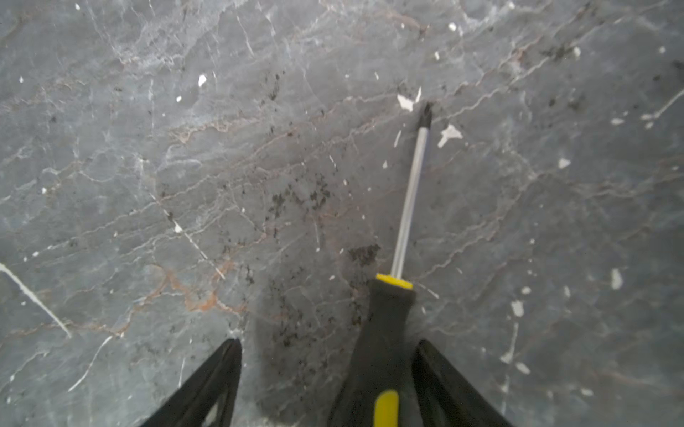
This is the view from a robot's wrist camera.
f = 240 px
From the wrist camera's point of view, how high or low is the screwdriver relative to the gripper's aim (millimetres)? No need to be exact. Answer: Go 17 millimetres down.
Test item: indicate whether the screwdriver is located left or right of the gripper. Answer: From what I can see, right.
